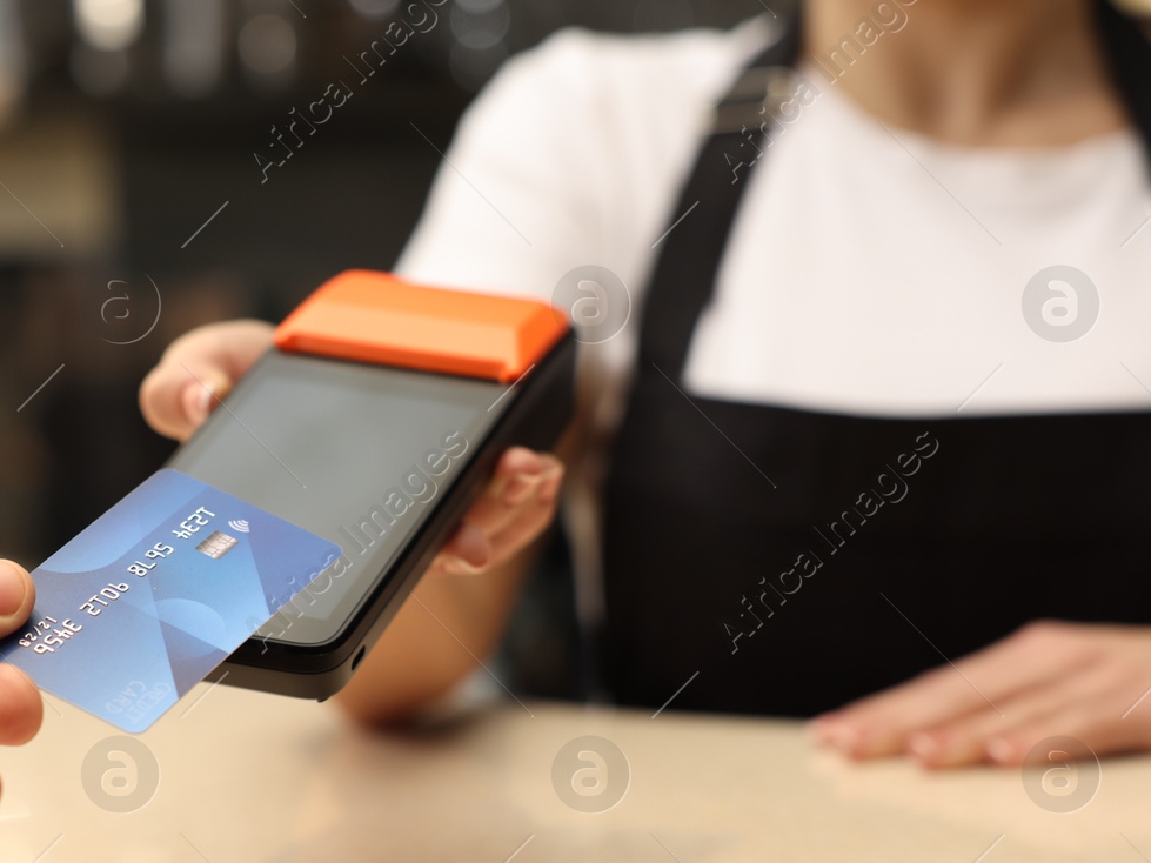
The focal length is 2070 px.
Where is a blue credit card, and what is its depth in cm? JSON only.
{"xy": [159, 599], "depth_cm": 52.8}
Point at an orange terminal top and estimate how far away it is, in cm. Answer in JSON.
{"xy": [421, 327], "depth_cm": 63.5}
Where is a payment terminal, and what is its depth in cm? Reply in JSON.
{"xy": [375, 448], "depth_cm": 59.2}
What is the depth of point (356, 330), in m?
0.636
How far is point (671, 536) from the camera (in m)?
0.889
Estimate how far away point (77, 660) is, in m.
0.513
